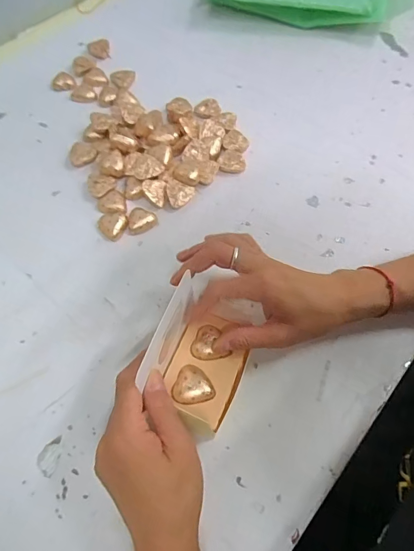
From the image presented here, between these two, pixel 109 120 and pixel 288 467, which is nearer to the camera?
pixel 288 467

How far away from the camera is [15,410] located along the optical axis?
1.155 feet

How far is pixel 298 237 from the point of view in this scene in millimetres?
442

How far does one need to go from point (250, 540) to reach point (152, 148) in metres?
0.40

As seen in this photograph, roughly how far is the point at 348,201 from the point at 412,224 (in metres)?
0.07

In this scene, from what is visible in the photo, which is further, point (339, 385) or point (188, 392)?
point (339, 385)

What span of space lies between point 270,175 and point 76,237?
0.780 feet

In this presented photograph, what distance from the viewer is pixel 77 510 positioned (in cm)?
31.5

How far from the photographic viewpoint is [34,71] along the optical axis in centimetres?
58.2

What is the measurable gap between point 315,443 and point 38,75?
1.974 feet

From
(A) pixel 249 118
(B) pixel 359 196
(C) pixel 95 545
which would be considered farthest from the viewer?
(A) pixel 249 118

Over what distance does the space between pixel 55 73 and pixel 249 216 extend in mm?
375

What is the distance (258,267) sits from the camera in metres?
0.32

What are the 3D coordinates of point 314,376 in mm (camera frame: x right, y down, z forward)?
(99, 93, 367)

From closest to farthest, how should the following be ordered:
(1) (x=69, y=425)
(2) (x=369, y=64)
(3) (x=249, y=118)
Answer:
1. (1) (x=69, y=425)
2. (3) (x=249, y=118)
3. (2) (x=369, y=64)

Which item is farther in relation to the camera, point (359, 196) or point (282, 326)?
point (359, 196)

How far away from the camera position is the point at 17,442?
0.34m

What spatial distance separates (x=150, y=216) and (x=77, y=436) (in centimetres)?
23.2

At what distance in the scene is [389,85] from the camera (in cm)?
56.5

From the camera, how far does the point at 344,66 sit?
0.58 meters

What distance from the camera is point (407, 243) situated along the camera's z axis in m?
0.44

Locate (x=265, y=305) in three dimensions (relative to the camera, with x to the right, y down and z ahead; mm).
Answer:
(47, 24, 317)

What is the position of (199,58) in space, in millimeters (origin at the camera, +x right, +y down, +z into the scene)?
(-11, -316, 580)
